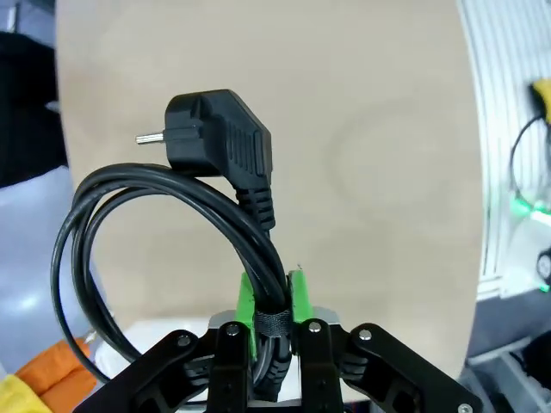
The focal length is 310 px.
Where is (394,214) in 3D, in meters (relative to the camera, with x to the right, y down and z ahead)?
(0.157, 0.004, 0.386)

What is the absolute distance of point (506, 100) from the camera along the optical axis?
45.9 cm

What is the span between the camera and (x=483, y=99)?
46.6cm

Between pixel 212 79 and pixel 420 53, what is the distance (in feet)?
0.878

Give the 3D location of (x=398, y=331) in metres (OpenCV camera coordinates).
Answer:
(0.190, 0.184, 0.429)

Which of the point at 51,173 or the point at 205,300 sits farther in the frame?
the point at 51,173

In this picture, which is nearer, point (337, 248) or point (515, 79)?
point (337, 248)

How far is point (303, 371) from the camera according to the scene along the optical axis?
0.086 meters

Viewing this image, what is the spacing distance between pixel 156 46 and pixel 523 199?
71.0cm

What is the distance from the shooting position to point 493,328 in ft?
4.782

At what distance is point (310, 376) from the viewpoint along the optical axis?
8.4 cm

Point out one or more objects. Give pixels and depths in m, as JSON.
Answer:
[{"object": "dark strap", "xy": [273, 323], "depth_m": 0.132}, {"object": "angled plug", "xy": [219, 143], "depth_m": 0.115}]

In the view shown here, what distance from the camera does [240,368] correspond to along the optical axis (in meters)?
0.088

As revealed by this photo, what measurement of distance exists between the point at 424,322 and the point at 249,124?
437mm

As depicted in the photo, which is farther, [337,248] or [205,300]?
[205,300]

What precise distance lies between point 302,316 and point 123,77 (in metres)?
0.403

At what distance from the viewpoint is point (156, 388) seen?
3.29 inches

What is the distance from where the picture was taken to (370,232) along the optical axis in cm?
39.5
